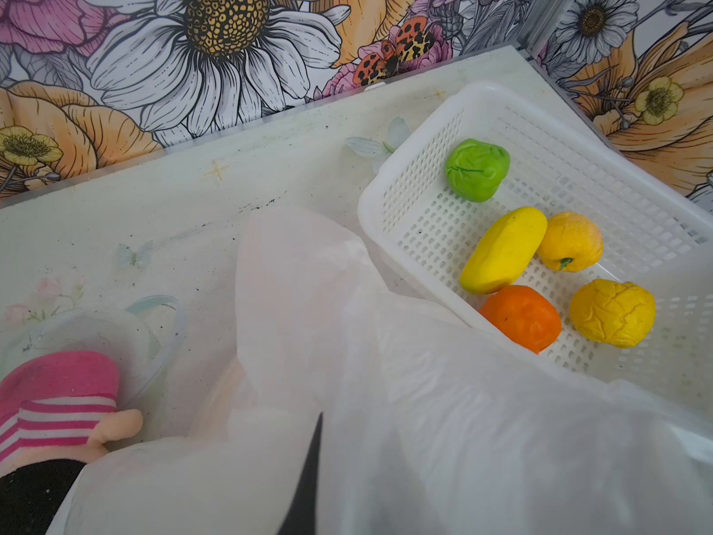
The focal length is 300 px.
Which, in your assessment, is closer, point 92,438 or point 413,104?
point 92,438

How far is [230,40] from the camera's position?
1.161ft

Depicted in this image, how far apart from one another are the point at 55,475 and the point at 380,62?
1.984 ft

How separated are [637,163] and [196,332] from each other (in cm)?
74.8

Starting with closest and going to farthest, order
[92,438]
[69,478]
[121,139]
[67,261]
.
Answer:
[69,478], [92,438], [67,261], [121,139]

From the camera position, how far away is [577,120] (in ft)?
1.707

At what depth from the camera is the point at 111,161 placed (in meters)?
0.405

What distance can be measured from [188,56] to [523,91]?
52.8 centimetres

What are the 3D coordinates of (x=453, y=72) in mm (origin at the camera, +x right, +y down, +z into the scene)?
(167, -320, 528)

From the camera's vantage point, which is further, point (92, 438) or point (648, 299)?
point (648, 299)

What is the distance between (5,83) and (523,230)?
1.899ft

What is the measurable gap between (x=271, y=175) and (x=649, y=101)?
0.614 metres

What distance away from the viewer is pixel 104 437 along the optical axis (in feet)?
0.842

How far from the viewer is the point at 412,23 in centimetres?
46.1

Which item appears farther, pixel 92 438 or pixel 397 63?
pixel 397 63

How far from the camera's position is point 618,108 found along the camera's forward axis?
0.549 m

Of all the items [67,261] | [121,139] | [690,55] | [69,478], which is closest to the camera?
[69,478]

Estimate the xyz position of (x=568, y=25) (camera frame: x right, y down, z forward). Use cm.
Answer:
(38.4, -41.1, 56.0)

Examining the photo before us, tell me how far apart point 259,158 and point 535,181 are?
1.239 ft

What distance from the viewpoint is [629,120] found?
0.542 meters

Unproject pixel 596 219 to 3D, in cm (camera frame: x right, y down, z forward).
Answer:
(29.7, -5.6, 39.3)

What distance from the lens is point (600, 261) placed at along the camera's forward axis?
425mm

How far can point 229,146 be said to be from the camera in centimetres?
42.1
